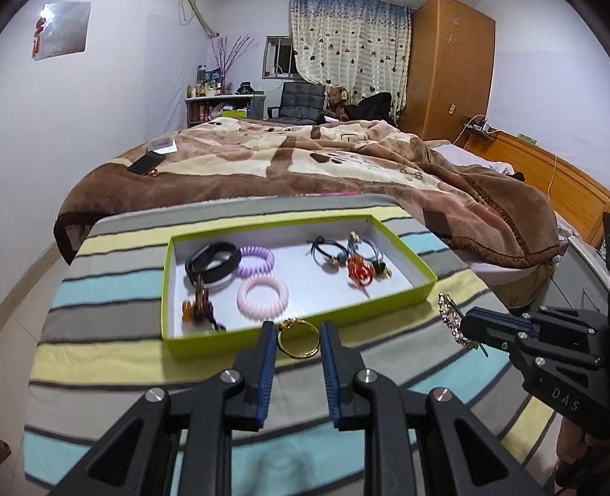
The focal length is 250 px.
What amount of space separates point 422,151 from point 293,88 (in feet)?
5.461

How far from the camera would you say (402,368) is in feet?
0.635

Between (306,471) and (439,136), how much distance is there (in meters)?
2.169

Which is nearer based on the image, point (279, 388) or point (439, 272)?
point (279, 388)

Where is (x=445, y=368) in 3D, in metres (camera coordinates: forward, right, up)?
(0.193, 0.136, -0.113)

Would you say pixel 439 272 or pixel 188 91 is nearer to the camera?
pixel 439 272

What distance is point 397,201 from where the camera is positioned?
499mm

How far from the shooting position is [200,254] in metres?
0.265

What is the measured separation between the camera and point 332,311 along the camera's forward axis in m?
0.201

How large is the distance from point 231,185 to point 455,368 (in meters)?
0.590

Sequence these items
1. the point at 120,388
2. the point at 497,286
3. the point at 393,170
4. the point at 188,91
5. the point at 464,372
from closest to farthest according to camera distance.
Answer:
the point at 120,388
the point at 464,372
the point at 497,286
the point at 393,170
the point at 188,91

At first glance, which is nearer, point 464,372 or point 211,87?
point 464,372

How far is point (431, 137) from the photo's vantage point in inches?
66.64

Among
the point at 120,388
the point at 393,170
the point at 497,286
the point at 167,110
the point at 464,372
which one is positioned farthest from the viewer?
the point at 167,110

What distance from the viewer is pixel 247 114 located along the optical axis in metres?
2.141

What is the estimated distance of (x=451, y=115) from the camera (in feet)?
5.096

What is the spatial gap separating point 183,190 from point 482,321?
65.7 cm

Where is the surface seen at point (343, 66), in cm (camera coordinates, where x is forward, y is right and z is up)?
(207.9, 41.5, 189.8)

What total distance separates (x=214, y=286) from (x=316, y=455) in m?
0.190

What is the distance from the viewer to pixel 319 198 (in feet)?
1.500

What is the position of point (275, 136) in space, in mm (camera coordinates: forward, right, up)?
(1122, -137, 541)

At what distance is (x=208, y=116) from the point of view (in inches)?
85.42

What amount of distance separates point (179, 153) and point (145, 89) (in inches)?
51.92
